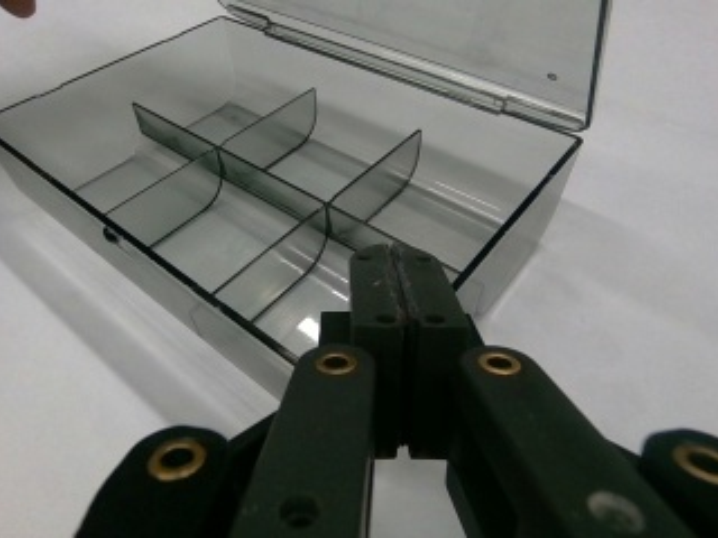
i need the depth for the box wall located at x=512, y=225
Report lengths in mm. Format: JSON Answer: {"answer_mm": 136}
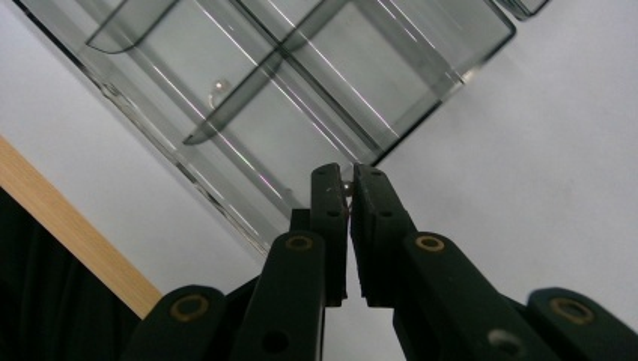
i need the depth for the box located at x=247, y=83
Report lengths in mm. Format: JSON Answer: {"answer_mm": 161}
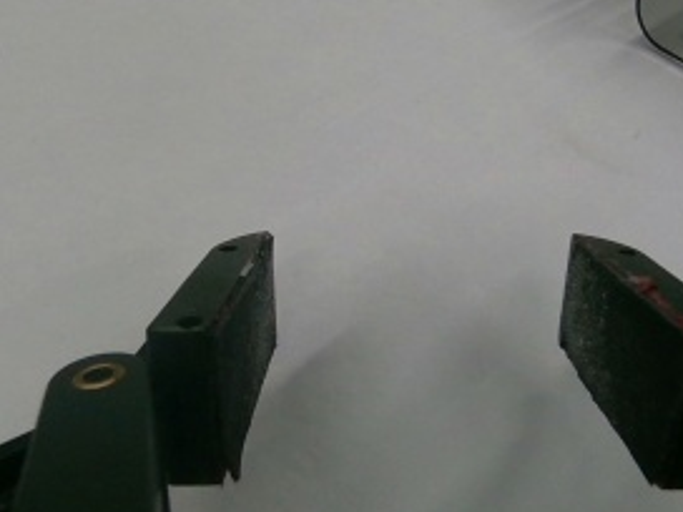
i need the depth for pixel x=239, y=307
Report lengths in mm. Format: JSON Answer: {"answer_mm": 83}
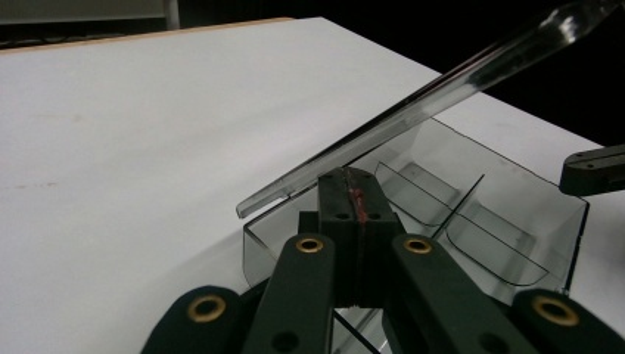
i need the depth for pixel x=388, y=232
Report lengths in mm. Format: JSON Answer: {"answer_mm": 80}
